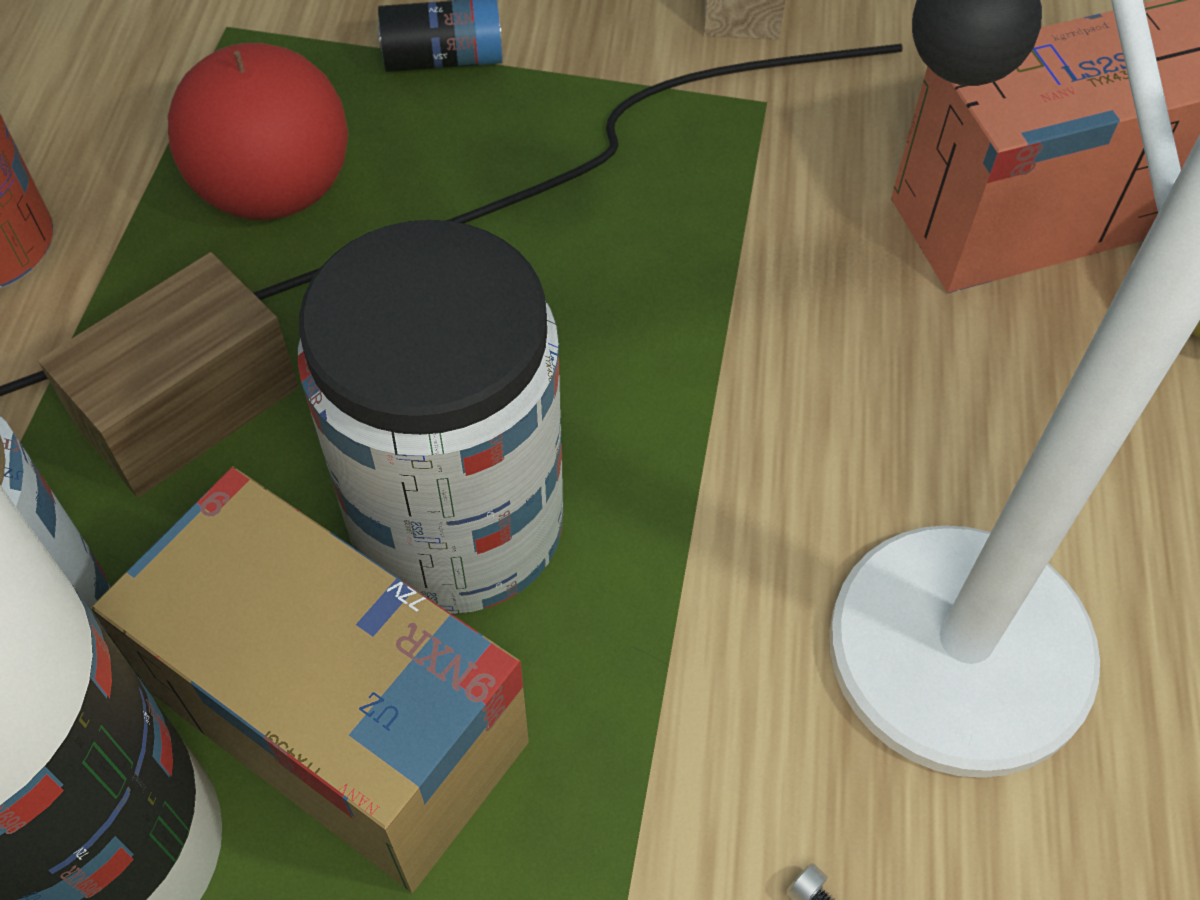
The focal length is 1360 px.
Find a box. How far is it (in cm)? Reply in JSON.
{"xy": [321, 673], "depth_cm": 44.7}
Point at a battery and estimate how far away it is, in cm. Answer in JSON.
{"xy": [439, 34], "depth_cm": 68.7}
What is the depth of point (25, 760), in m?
0.343
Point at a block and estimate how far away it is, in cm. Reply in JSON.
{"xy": [172, 372], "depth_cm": 54.5}
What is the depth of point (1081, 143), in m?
0.573
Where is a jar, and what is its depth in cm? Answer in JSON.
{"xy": [438, 407], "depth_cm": 42.5}
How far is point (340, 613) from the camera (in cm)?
45.8
